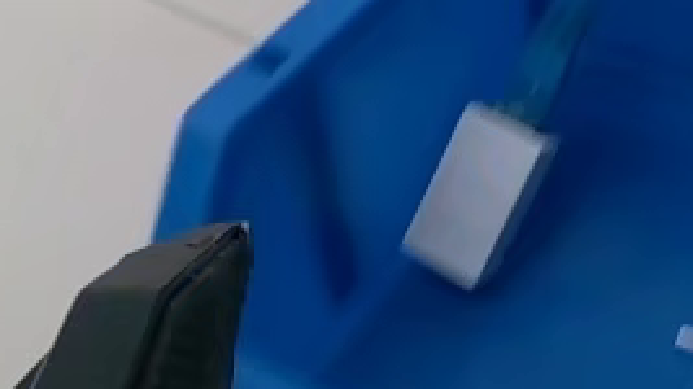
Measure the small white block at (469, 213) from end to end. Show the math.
Actual size ≈ 3.8 cm
Opposite edges: (441, 274), (514, 119)
Size in pixels = sqrt((514 - 441)^2 + (274 - 119)^2) = 171 px
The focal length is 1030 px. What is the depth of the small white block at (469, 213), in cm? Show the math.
Distance = focal length * actual size / size in pixels = 1030 * 3.8 / 171 = 22.9 cm
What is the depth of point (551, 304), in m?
0.225
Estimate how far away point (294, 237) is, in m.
0.199
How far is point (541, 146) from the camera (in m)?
0.223
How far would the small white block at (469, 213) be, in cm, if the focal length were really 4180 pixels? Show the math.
Distance = focal length * actual size / size in pixels = 4180 * 3.8 / 171 = 92.9 cm
